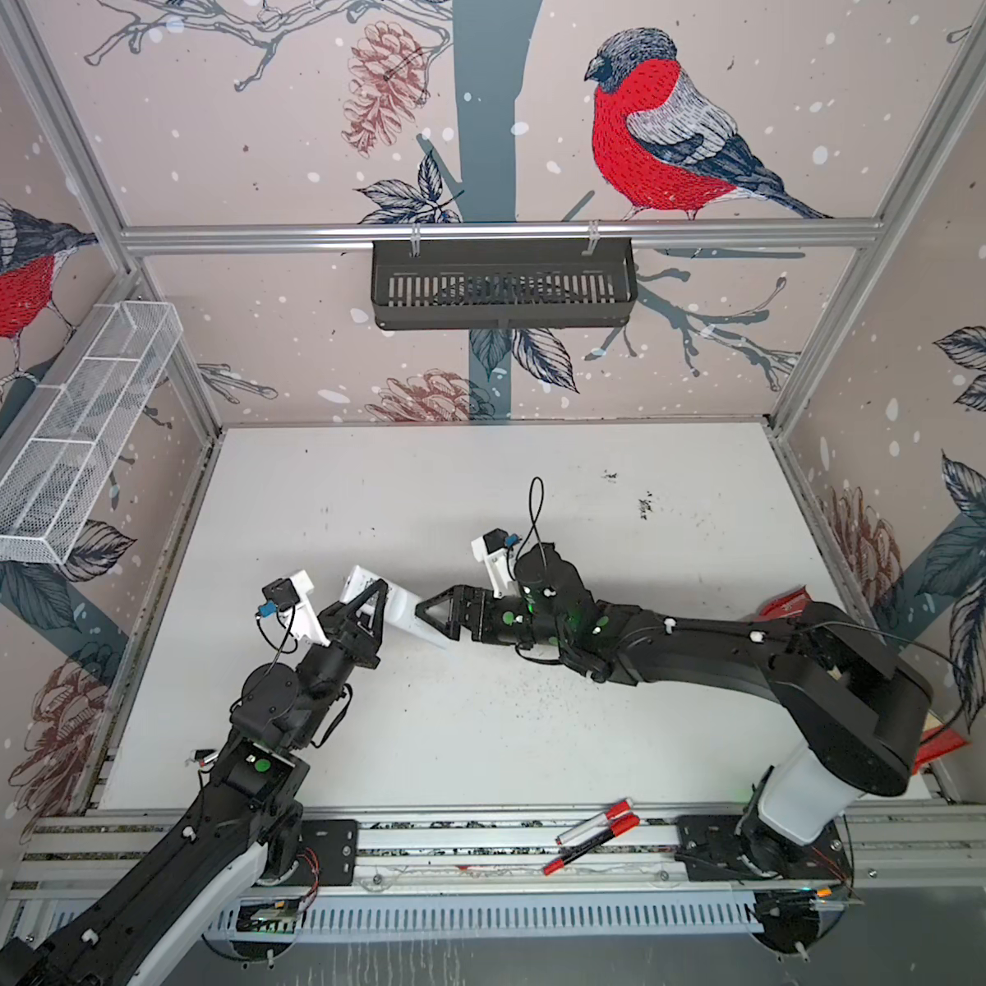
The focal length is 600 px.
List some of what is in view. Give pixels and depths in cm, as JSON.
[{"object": "aluminium base rail", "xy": [524, 877], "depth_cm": 73.5}]
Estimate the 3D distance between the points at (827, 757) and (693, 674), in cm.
12.3
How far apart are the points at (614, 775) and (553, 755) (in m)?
0.085
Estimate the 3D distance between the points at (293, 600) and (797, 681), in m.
0.502
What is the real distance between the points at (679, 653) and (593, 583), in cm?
44.4
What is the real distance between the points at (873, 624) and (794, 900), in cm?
48.3
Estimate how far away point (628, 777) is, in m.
0.810
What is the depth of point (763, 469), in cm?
117.1
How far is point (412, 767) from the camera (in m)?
0.821
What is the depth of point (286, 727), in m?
0.610
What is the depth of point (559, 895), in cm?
72.3
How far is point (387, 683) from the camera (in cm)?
90.4
